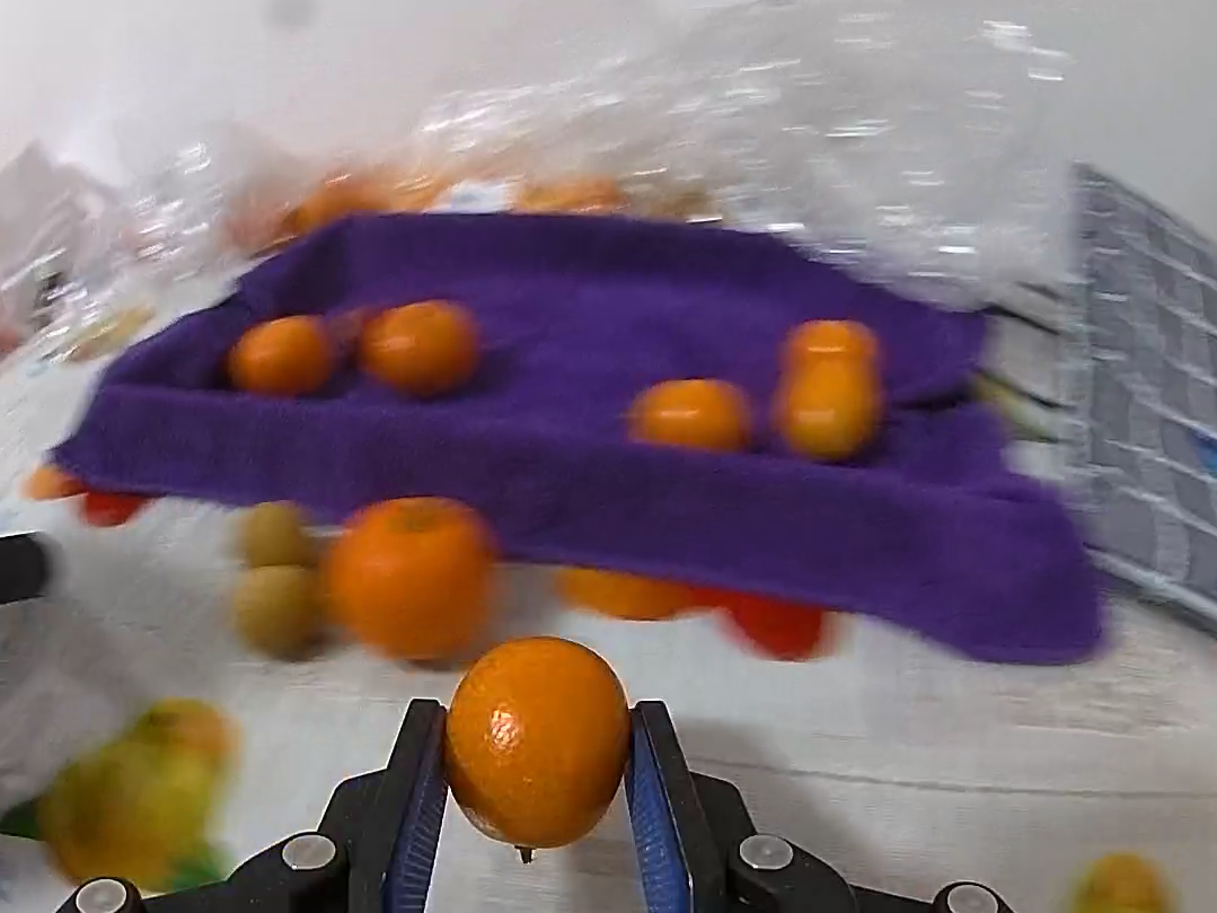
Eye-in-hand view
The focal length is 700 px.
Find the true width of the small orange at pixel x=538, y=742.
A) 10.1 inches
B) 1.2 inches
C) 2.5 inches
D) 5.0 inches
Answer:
B
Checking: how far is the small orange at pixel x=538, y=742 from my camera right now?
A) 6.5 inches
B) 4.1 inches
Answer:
B
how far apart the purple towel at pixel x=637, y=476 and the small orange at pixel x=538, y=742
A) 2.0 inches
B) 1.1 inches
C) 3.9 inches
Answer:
C
